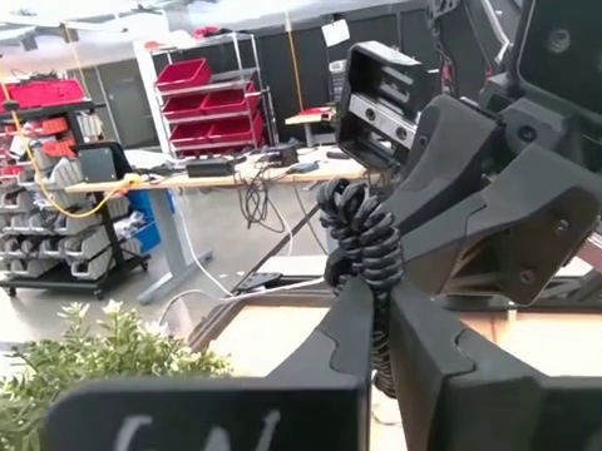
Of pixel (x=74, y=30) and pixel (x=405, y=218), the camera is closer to pixel (x=405, y=218).
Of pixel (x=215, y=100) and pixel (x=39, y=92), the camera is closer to pixel (x=39, y=92).
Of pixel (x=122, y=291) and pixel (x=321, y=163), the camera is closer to pixel (x=321, y=163).
